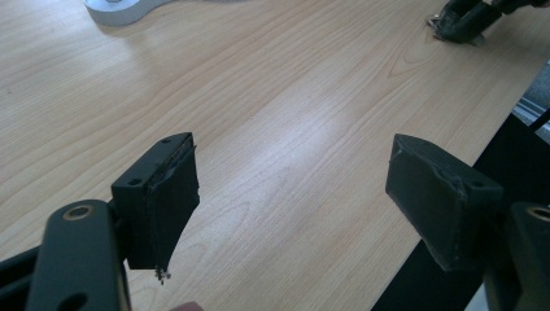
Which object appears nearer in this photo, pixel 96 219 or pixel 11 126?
pixel 96 219

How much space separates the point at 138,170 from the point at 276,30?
0.820 ft

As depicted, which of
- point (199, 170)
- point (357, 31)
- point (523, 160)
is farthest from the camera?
point (357, 31)

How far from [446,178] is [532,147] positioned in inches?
9.22

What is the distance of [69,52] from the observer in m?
0.256

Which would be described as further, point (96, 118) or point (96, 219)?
point (96, 118)

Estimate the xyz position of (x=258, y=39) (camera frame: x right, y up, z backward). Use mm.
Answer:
(-16, 116, -280)

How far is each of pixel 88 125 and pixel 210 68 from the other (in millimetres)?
111

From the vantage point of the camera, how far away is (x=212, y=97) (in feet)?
0.788

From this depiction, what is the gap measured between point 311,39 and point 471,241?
25.5cm

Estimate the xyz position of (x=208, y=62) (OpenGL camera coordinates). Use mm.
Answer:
(-62, 86, -260)

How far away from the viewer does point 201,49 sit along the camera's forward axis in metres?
0.268

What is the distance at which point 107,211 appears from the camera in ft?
0.236

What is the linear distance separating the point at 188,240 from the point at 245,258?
3.9 centimetres

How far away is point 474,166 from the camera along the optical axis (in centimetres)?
22.3

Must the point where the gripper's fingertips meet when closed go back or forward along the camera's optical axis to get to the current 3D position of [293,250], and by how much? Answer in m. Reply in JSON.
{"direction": "forward", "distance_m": 0.075}

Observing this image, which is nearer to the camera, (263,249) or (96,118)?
(263,249)

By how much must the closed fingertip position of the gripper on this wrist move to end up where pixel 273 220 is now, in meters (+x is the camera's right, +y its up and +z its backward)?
(-0.006, -0.049, -0.084)

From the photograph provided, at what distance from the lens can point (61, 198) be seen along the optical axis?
0.190m

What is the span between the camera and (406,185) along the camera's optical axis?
3.67 inches

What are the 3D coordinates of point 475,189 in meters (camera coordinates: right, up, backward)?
(0.049, -0.008, -0.068)

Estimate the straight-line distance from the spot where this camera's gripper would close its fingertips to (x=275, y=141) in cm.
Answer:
11.5

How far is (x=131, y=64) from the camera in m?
0.254

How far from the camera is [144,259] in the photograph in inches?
3.10

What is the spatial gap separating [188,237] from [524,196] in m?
0.249

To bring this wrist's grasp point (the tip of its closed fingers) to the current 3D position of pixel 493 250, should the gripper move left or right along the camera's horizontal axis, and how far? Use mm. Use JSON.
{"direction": "right", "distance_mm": 47}

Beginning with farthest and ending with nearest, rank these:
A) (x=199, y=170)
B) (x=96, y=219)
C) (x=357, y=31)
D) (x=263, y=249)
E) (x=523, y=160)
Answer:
1. (x=357, y=31)
2. (x=523, y=160)
3. (x=199, y=170)
4. (x=263, y=249)
5. (x=96, y=219)
